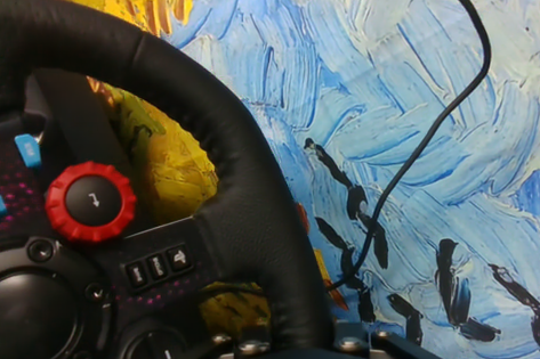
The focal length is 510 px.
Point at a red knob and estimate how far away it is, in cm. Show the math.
Position in the image: (93, 200)
Endpoints: (77, 164), (103, 241)
Size in pixels = sqrt((103 - 77)**2 + (241 - 164)**2) = 81 px
Actual size ~ 3.5 cm
Distance = focal length * actual size / size in pixels = 510 * 3.5 / 81 = 22.0 cm
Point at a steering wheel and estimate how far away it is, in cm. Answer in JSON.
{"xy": [14, 33], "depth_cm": 21.2}
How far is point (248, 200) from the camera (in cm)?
25.3
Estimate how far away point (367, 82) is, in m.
0.329
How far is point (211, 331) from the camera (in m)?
0.370
